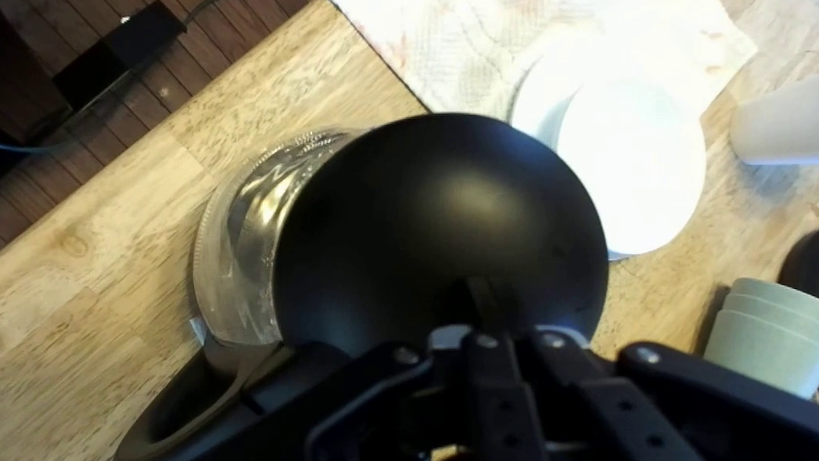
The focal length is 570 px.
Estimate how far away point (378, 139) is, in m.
0.185
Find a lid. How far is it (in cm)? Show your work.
Position in the image: (629, 149)
Opposite edges: (598, 81), (678, 233)
Apparent size = √((678 − 598)² + (233 − 81)²) = 172 px
True size ≈ 13.2 cm
Distance = focal length × true size / apparent size = 570 × 13.2 / 172 = 43.7 cm
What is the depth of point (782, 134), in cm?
47.1
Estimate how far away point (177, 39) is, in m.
1.183
